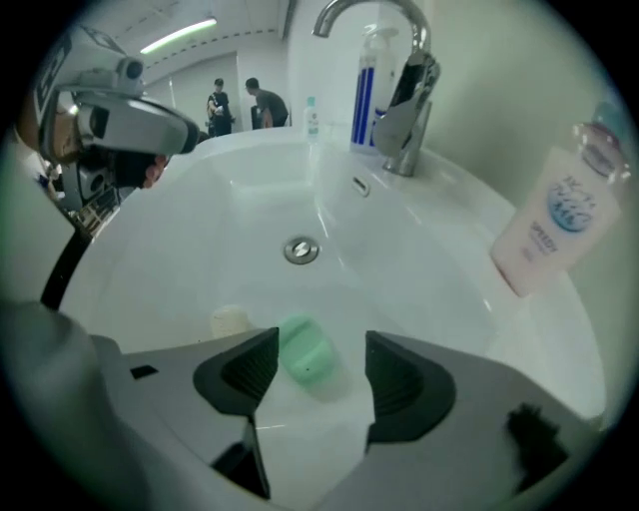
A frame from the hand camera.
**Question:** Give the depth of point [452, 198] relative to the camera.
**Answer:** Approximately 14.4 cm.

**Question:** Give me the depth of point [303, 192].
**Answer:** That's 39.3 cm.

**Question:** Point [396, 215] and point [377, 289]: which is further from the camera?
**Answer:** Point [377, 289] is more distant.

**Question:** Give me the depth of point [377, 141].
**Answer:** 13.1 cm or so.

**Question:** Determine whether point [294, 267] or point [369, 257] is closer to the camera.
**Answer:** I'd say point [369, 257].

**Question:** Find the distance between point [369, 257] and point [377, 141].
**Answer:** It comes to 14.1 cm.

